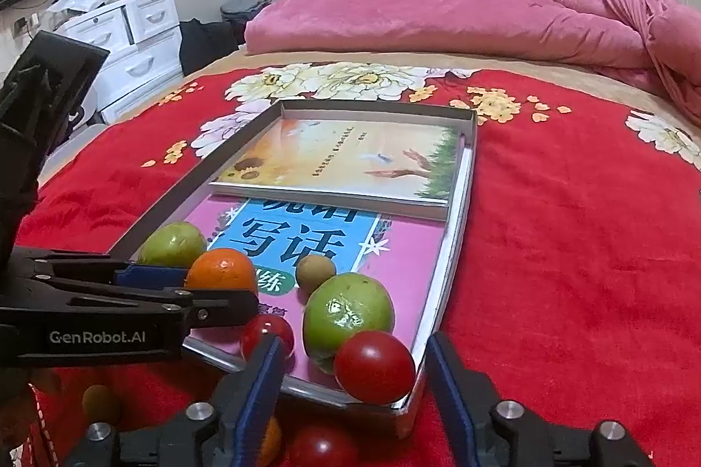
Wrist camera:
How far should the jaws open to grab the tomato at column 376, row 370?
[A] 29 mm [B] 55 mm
[A] 29 mm
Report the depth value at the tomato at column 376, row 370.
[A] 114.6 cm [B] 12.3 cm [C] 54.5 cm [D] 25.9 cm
[B] 12.3 cm
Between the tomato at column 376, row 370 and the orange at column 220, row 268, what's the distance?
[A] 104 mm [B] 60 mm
[A] 104 mm
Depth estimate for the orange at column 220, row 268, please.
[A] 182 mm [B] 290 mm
[A] 182 mm
